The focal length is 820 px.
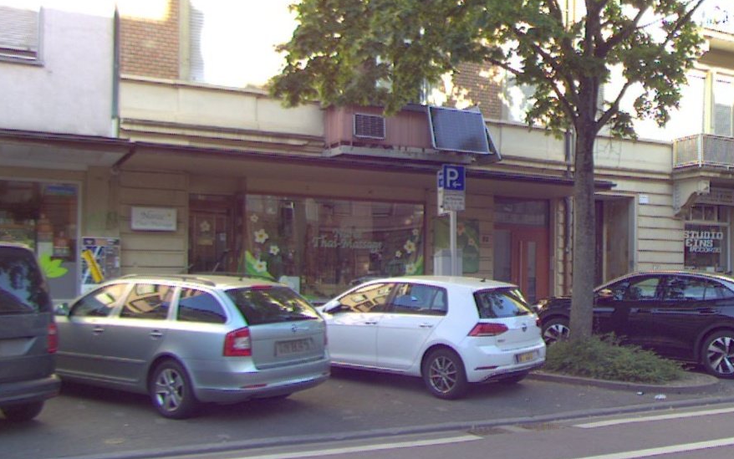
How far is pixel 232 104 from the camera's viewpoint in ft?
56.6

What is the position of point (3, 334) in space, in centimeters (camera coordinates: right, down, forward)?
(-338, 97, 832)

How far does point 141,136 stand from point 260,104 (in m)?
3.45

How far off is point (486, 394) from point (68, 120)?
32.2ft

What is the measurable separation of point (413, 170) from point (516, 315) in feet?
22.2

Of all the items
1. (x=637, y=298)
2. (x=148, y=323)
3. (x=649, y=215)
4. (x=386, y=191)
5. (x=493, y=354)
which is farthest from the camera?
(x=649, y=215)

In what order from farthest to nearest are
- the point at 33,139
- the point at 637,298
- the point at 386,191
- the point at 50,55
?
the point at 386,191 > the point at 50,55 > the point at 33,139 > the point at 637,298

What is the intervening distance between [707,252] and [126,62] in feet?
64.9

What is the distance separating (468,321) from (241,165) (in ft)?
25.7

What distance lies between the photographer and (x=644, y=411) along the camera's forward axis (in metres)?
9.33

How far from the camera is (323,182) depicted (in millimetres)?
18109

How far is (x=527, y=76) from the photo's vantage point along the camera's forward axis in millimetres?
12194

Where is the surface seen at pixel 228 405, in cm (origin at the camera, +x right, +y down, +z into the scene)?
(-152, 191, 953)

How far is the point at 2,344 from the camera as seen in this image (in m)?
8.33

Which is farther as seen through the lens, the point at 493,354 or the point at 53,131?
the point at 53,131

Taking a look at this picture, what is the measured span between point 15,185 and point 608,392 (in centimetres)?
1441

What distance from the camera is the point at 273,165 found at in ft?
54.3

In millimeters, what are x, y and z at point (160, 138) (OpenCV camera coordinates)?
(-3441, -1471, 14701)

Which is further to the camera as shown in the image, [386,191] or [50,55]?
[386,191]

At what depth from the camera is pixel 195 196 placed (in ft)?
58.0

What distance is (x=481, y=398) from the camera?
33.0 feet

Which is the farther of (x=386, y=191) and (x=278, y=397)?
(x=386, y=191)

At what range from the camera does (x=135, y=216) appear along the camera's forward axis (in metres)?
16.3
